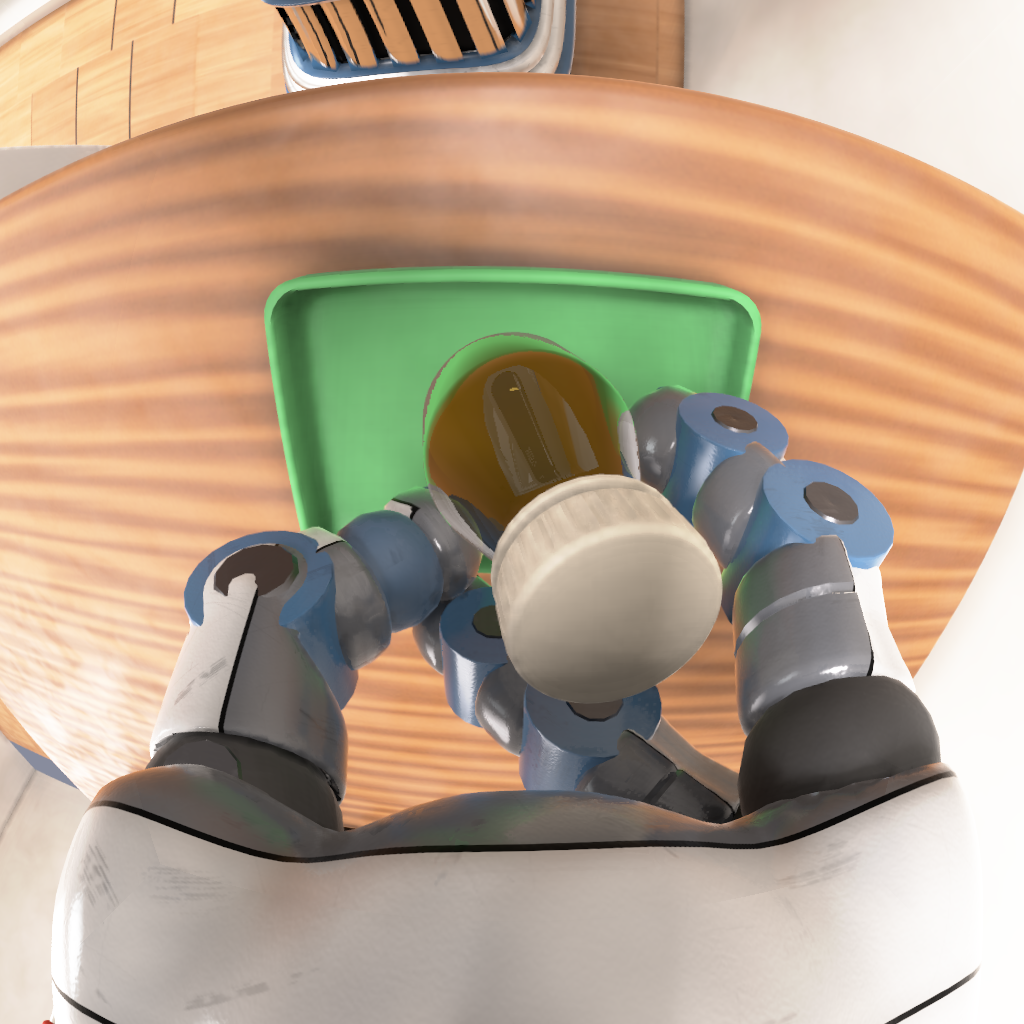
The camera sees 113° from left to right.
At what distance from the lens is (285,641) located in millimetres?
67

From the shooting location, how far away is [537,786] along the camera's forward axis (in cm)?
8.4

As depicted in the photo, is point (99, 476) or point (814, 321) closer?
point (814, 321)

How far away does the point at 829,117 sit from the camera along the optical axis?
0.323 metres

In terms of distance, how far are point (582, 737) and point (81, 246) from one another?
0.674 feet

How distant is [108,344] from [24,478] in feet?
0.326

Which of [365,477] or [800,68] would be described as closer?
[365,477]

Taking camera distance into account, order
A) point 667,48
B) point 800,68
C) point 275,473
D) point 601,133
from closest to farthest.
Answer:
point 601,133 < point 275,473 < point 800,68 < point 667,48

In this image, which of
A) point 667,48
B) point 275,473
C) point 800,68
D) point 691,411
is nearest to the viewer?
point 691,411

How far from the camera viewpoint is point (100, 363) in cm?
14.1

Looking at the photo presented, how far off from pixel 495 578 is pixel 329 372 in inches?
4.20

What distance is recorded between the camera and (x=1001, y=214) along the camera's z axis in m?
0.102

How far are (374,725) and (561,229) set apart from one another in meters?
0.228

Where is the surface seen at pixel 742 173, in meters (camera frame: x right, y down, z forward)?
(0.063, -0.092, 0.111)

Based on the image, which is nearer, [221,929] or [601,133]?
[221,929]

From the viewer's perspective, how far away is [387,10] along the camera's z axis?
15.26 inches

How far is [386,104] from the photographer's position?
4.12 inches

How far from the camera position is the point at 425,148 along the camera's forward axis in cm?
11.2

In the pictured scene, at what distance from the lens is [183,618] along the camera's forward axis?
20.4 centimetres

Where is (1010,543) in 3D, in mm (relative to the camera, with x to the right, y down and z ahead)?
(284, 18, 200)

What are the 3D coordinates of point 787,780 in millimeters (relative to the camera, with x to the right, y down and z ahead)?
(28, 27, 43)

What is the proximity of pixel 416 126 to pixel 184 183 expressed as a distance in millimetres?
73

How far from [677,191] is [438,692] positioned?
21.0 cm
